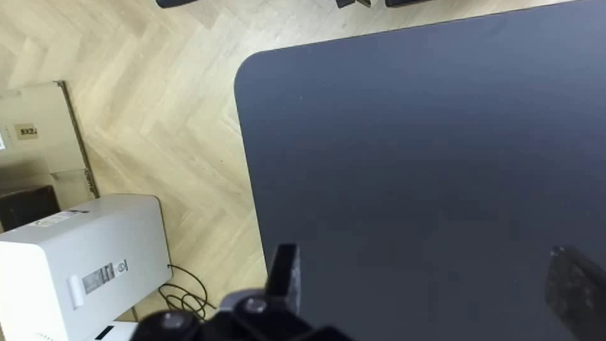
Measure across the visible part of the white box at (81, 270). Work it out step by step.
True span ~ 38.6 cm
Edge pixels: (60, 211), (103, 329)
Span in the image = sqrt((103 - 60)**2 + (329 - 211)**2) = 126 px
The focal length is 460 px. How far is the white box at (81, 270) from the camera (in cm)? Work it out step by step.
Distance from the camera = focal length * true span / span in the image = 460 * 38.6 / 126 = 140.9 cm
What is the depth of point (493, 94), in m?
0.592
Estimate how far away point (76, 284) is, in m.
1.312
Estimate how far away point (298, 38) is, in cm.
136.4
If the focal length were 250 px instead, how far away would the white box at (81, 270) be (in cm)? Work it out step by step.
Distance from the camera = focal length * true span / span in the image = 250 * 38.6 / 126 = 76.6 cm
